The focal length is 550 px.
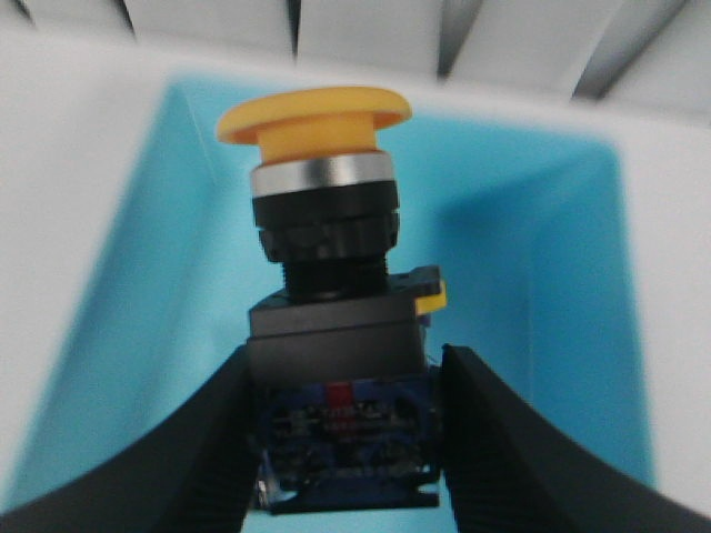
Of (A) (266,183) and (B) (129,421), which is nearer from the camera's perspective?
(A) (266,183)

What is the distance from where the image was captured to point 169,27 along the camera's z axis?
1.335 ft

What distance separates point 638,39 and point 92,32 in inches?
15.79

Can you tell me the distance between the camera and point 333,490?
0.332 ft

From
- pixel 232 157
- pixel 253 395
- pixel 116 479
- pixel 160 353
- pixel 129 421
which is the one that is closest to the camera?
pixel 116 479

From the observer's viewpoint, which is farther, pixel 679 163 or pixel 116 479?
pixel 679 163

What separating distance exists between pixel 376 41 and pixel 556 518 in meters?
0.386

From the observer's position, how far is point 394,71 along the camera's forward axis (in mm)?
431

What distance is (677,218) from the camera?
1.294 ft

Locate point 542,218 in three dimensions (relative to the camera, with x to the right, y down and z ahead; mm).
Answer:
(122, -23, 351)

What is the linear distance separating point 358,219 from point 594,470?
0.057 metres

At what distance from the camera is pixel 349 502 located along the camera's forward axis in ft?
0.332

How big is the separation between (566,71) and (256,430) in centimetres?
39.4

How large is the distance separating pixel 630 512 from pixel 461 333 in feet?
0.942

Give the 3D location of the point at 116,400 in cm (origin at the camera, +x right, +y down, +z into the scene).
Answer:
(-11.5, 7.2, 27.0)

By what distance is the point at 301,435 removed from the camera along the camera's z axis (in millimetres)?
83

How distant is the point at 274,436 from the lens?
0.078 meters

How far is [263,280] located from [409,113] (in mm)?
244

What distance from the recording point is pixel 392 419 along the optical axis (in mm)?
98

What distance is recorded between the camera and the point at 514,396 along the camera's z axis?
0.096 metres

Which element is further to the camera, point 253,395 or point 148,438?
point 253,395

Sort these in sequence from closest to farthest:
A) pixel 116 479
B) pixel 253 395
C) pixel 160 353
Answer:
pixel 116 479, pixel 253 395, pixel 160 353

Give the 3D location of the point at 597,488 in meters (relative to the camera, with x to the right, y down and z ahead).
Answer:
(0.030, 0.028, 0.066)
